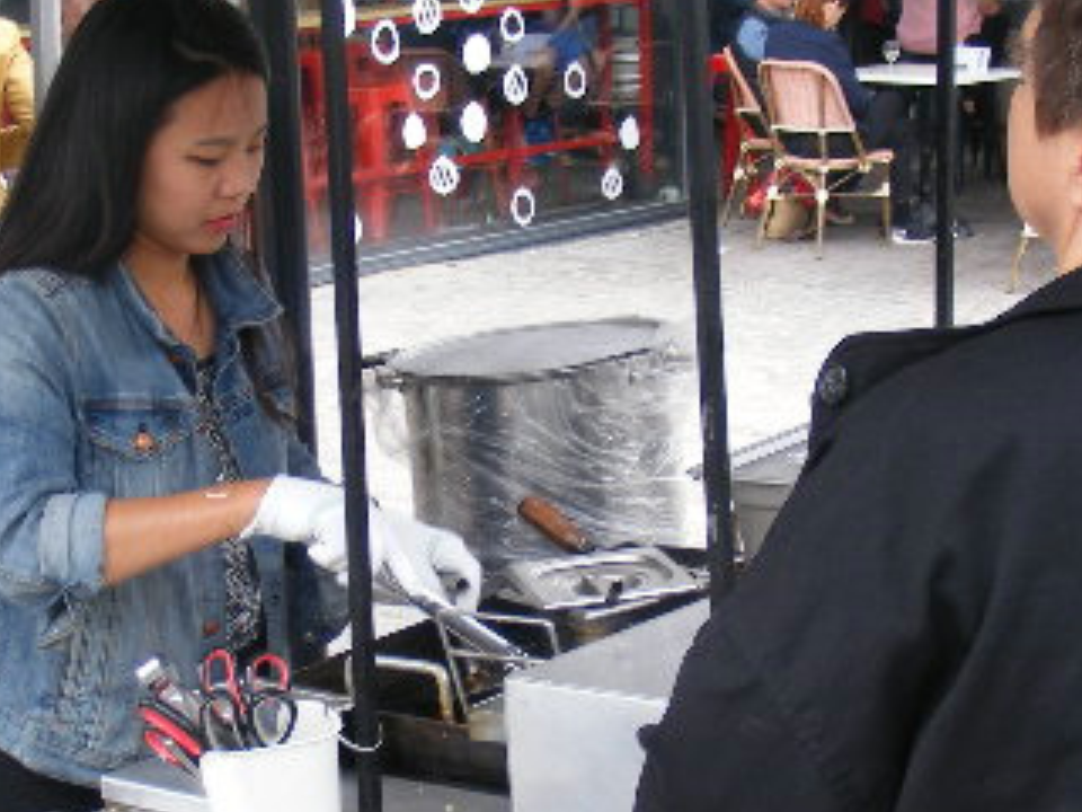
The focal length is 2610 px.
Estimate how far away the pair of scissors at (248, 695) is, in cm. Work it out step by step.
Edges: (199, 702), (298, 702)
Real size across the view ≈ 9.9 cm
Apparent size = 298 − 199 = 99 px
Distance = focal length × real size ÷ apparent size = 2610 × 9.9 ÷ 99 = 261.0 cm
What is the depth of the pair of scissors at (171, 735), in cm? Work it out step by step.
Edges: (143, 704), (195, 775)
Real size across the view ≈ 9.0 cm
Apparent size = √((195 − 143)² + (775 − 704)²) = 88 px
Distance = focal length × real size ÷ apparent size = 2610 × 9.0 ÷ 88 = 266.9 cm
